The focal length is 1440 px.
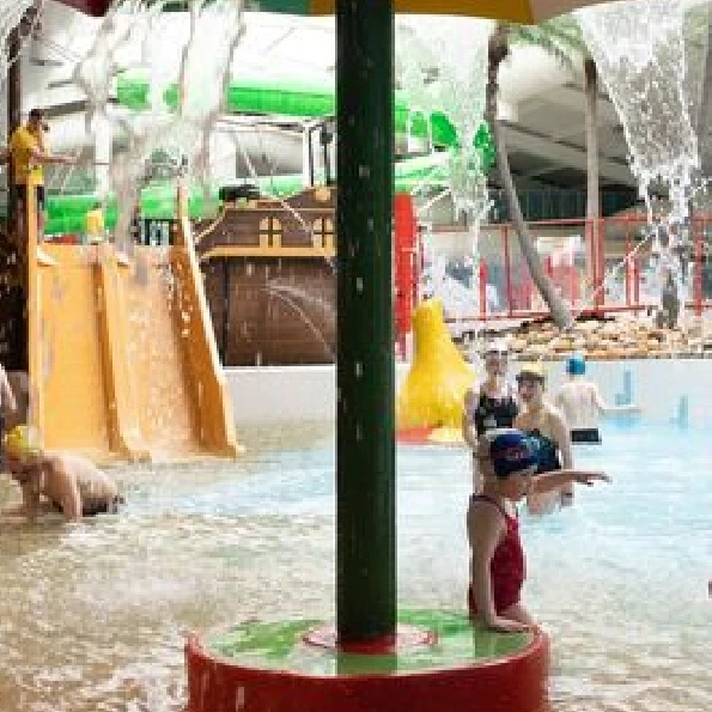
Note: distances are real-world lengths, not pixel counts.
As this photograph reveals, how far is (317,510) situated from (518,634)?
454 cm

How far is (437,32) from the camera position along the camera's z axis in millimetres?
8874

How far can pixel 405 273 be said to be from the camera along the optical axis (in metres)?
15.0

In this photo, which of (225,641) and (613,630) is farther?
(613,630)

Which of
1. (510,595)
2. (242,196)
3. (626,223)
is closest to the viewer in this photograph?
(510,595)

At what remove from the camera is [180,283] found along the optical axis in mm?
12920

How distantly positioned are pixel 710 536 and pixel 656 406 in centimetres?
845

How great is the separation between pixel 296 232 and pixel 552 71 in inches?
474

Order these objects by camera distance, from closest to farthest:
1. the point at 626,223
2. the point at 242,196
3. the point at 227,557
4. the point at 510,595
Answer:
the point at 510,595
the point at 227,557
the point at 242,196
the point at 626,223

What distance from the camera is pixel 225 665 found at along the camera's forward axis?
372 centimetres

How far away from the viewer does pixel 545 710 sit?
3.87m

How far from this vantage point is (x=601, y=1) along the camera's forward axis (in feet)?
16.2

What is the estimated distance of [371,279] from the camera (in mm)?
3959

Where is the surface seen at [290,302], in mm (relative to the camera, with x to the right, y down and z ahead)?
(-735, -611, 16226)

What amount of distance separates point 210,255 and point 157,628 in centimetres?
1071

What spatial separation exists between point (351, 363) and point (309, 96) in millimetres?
17291

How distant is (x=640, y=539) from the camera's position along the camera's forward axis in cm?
713

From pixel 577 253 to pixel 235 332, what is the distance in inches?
679

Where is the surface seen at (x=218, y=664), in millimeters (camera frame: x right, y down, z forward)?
(-343, 774, 3748)

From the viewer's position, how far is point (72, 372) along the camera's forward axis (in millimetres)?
11783

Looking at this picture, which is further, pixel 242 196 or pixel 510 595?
pixel 242 196

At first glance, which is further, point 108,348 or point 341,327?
point 108,348

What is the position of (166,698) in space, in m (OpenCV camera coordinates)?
(-0.53, 0.96, 4.23)
